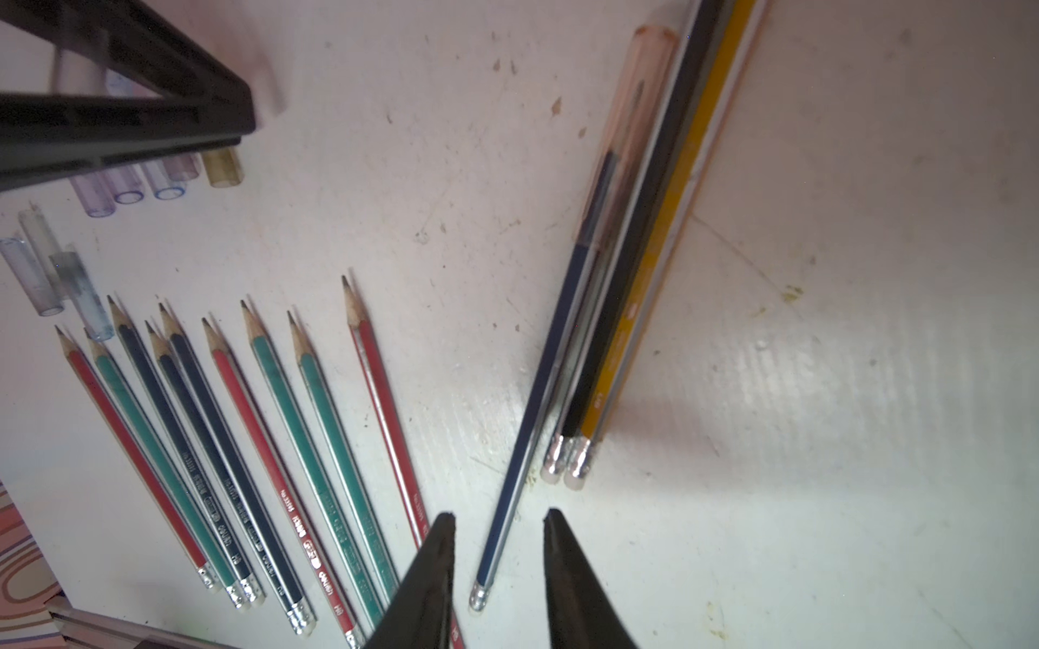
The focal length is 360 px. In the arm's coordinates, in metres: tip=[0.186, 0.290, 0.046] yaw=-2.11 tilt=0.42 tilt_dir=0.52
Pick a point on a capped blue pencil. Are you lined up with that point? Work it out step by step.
Capped blue pencil: at (539, 394)
Where the gripper would land: (541, 455)
Gap right in the picture: about -0.001 m
Gap up in the picture: about 0.021 m
Picture right, in the arm's axes = (cos(yaw), sin(yaw)) = (cos(-2.11), sin(-2.11)) = (-0.513, -0.858)
Picture up, in the arm's axes = (-sin(yaw), cos(yaw)) = (0.858, -0.513)
Move = gap right * picture right + gap up * picture up = -0.001 * (-0.513, -0.858) + 0.021 * (0.858, -0.513) = (0.019, -0.010) m
Target = tip + move = (0.186, 0.290) + (0.019, -0.010) = (0.205, 0.280) m
Distance to move = sqrt(0.019^2 + (-0.010)^2) = 0.021 m
Lined up (within 0.02 m)? 0.021 >= 0.02, so no
